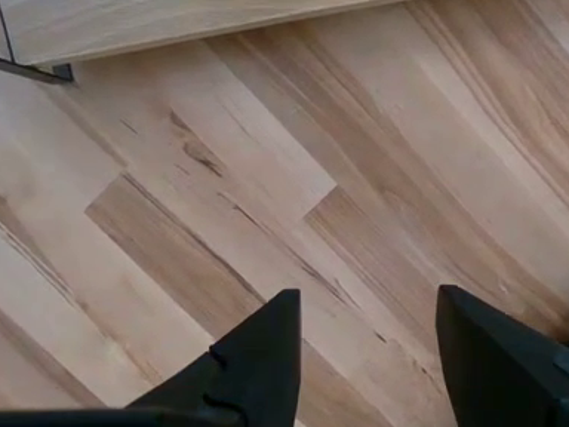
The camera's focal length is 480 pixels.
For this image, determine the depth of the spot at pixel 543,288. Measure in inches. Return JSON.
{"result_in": 12}

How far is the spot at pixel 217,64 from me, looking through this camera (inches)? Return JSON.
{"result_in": 12}

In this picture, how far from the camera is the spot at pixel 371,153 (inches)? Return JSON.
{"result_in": 12}

